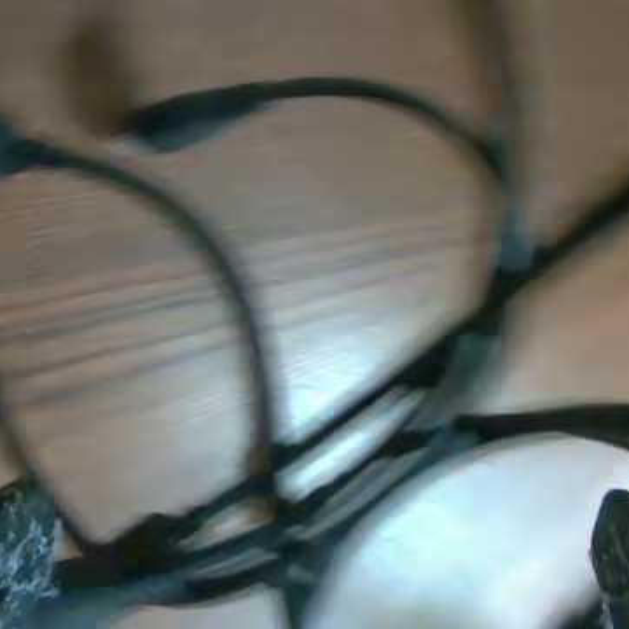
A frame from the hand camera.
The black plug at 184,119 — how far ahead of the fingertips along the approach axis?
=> 14.1 cm more.
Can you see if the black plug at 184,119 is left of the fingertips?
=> yes
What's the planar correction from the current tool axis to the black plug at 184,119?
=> The gripper should go 5.3 cm left and 4.6 cm up.
